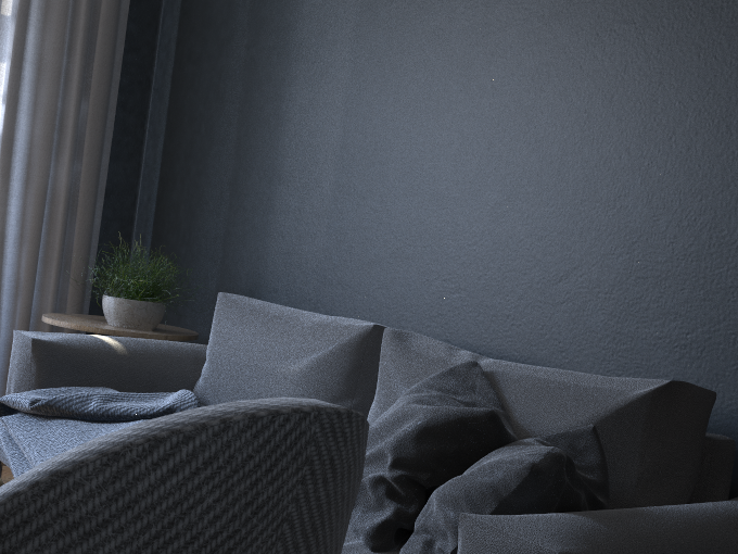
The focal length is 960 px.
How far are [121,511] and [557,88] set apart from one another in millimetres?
2123

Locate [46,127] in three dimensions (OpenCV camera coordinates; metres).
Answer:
(-1.36, -0.63, 4.00)

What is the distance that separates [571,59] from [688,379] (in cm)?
88

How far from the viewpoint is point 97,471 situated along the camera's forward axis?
2.08 feet

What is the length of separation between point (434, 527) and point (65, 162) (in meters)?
2.95

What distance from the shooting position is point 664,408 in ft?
6.20

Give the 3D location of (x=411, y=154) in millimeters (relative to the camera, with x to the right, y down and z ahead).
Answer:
(129, -373, 2984)

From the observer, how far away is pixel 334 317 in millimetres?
2781

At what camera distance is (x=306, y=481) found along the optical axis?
0.73 meters

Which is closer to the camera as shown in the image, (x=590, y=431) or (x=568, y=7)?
(x=590, y=431)

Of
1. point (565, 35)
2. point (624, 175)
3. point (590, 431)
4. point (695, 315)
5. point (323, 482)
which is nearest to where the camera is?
point (323, 482)

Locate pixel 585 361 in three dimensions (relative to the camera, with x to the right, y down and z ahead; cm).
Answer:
(53, 21, 238)

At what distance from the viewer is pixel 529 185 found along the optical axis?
8.51ft

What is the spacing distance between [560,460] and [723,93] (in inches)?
40.2

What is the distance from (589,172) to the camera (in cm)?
244

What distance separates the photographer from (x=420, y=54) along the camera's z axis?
3002 millimetres

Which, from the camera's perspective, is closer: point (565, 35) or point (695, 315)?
point (695, 315)

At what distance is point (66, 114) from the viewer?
407cm

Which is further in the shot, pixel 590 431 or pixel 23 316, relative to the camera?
pixel 23 316

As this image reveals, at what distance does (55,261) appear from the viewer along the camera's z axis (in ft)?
13.3

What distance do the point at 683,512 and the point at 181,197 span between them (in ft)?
9.73

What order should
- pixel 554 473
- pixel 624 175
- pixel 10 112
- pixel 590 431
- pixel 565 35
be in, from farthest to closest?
pixel 10 112 → pixel 565 35 → pixel 624 175 → pixel 590 431 → pixel 554 473

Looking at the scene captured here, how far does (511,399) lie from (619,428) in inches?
10.1
